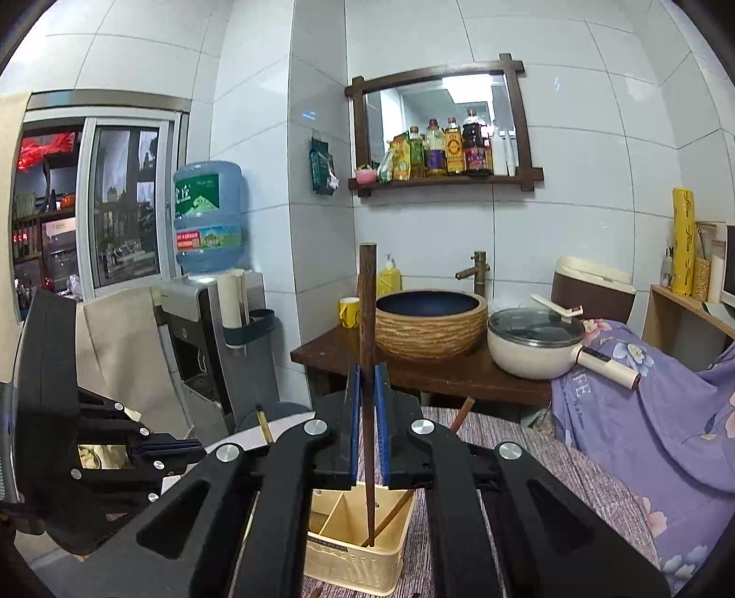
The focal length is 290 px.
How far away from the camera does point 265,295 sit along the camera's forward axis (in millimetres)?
1008

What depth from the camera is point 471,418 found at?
51.9 cm

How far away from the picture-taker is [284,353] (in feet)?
3.387

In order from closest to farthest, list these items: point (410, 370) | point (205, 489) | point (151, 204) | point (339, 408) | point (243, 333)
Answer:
point (205, 489)
point (339, 408)
point (410, 370)
point (243, 333)
point (151, 204)

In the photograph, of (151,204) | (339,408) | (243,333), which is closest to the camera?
(339,408)

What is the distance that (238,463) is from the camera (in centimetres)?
6.1

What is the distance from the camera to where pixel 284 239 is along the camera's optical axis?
0.909 metres

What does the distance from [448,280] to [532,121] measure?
0.729m

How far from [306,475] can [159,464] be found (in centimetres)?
15.2

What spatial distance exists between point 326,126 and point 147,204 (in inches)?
31.95

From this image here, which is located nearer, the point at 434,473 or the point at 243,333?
the point at 434,473

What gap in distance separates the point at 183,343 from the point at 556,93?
5.637 ft

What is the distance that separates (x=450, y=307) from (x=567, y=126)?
2.791 ft

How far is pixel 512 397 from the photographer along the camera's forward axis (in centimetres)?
60.3

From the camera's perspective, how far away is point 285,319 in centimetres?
98.7

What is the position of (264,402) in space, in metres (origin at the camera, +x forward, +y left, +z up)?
(1.038, 0.412, -0.414)

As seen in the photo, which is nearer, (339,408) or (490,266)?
(339,408)

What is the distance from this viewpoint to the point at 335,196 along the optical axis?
42.60 inches

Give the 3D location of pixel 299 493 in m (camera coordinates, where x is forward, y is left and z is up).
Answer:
(0.054, 0.016, -0.045)

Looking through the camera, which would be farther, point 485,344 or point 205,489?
point 485,344

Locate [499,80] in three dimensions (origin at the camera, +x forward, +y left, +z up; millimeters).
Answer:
(784, -522, 852)

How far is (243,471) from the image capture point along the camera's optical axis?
0.062 meters

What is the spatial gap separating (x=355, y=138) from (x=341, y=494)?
4.065ft
